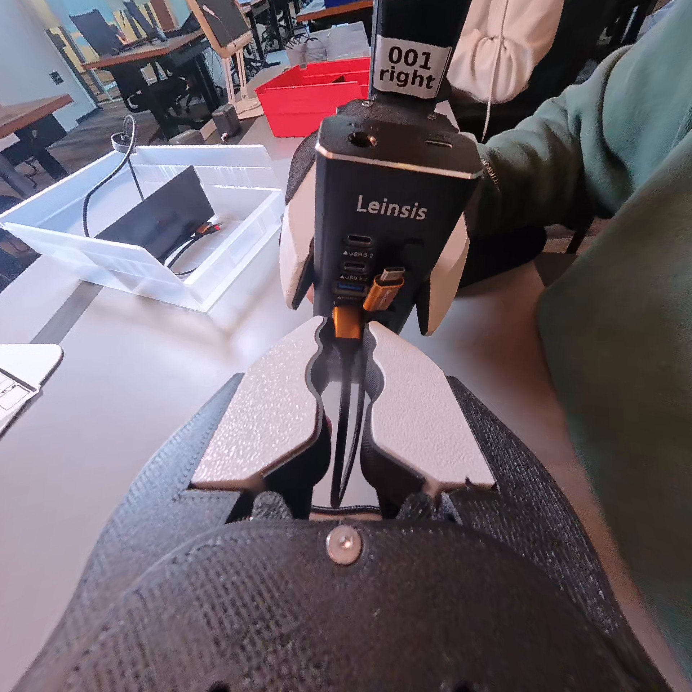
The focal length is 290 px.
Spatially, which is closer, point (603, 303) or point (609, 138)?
point (603, 303)

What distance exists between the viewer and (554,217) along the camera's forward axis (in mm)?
302

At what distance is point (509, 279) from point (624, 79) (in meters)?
0.163

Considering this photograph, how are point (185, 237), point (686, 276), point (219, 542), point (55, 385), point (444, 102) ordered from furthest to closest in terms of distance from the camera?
point (444, 102), point (185, 237), point (55, 385), point (686, 276), point (219, 542)

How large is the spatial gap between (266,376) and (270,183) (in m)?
0.393

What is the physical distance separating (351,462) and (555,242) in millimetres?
1059

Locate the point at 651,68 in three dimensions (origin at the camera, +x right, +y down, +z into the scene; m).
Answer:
(0.214, -0.195, 0.204)

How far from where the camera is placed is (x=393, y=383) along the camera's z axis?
91mm

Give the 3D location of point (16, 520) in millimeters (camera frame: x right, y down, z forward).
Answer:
(-268, 142, 236)

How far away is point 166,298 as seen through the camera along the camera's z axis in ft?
1.181

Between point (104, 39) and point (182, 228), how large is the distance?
3741 mm

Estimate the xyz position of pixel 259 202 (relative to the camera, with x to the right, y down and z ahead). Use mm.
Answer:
(-128, -212, 429)

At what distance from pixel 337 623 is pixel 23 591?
31.0 centimetres

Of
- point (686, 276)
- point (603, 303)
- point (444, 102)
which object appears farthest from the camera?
point (444, 102)

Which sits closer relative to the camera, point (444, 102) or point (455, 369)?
point (455, 369)

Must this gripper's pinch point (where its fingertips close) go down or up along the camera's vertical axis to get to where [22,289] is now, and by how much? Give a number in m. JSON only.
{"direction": "up", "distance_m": 0.079}

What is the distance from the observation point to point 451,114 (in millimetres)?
689

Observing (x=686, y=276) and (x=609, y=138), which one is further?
(x=609, y=138)

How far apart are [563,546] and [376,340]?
7.6cm

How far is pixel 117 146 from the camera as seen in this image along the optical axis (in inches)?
17.05

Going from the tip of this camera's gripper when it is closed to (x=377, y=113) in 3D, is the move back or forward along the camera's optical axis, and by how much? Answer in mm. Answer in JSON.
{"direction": "forward", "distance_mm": 25}

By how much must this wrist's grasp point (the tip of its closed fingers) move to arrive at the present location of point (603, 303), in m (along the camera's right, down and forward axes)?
(0.177, -0.020, 0.055)

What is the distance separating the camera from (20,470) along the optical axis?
0.863 feet

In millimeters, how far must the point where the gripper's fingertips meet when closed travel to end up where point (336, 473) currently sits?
79

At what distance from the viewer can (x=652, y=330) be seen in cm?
16.7

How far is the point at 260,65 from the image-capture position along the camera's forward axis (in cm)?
449.7

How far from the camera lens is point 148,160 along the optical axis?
1.493 ft
